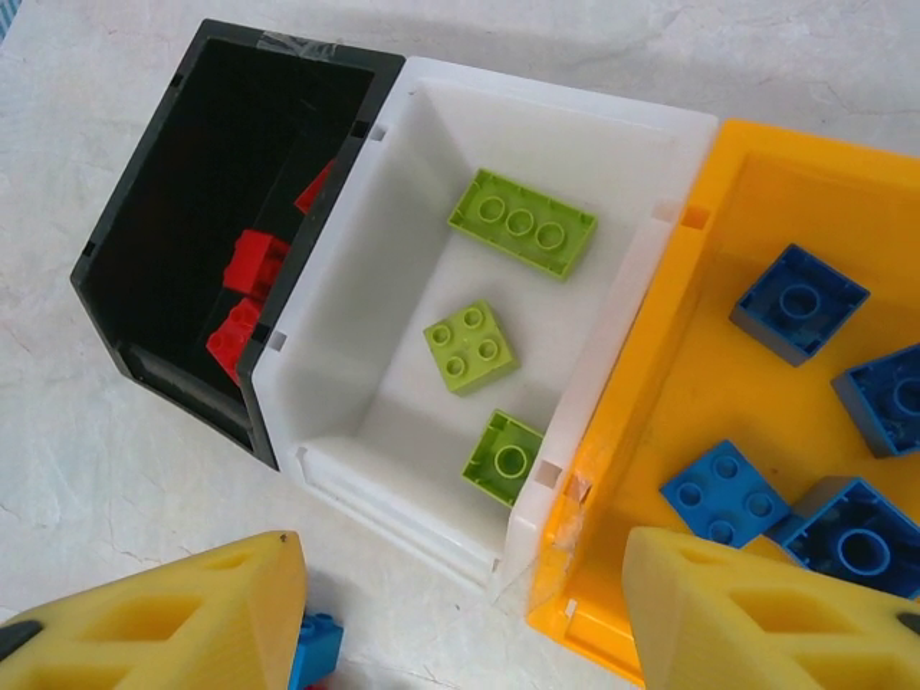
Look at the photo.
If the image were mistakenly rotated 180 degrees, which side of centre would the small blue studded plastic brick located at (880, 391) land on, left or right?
left
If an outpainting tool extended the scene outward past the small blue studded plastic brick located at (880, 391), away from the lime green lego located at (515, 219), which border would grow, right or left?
right
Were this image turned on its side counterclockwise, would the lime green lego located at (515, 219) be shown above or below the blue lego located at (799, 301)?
below
